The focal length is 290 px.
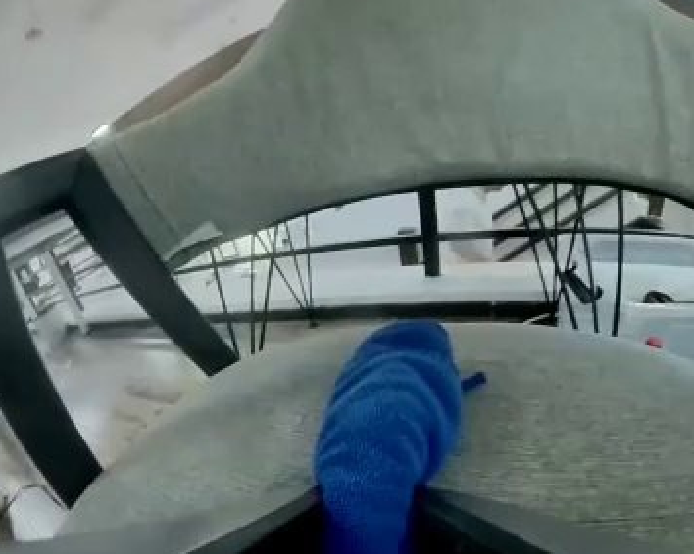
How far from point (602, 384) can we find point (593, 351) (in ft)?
0.113

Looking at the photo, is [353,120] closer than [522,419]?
No

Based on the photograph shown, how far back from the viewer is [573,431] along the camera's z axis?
101 millimetres

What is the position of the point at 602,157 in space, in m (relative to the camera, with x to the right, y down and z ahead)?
(0.198, -0.106, 0.190)

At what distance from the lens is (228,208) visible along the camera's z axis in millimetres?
252

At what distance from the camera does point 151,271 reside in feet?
0.713

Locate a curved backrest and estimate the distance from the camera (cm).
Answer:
(487,79), 22.7 cm

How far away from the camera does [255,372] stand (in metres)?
0.209

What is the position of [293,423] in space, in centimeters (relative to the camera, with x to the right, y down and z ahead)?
(-3.1, 7.9, 14.7)

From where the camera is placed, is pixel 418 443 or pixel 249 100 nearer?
pixel 418 443

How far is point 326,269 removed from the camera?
1356 mm

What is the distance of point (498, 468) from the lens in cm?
9.5

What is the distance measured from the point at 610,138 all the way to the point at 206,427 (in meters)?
0.357

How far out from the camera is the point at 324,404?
157 mm

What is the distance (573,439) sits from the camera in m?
0.097

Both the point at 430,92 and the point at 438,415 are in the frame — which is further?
the point at 430,92

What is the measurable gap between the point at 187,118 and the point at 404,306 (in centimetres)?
88.6

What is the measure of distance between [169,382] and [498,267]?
1.353 metres
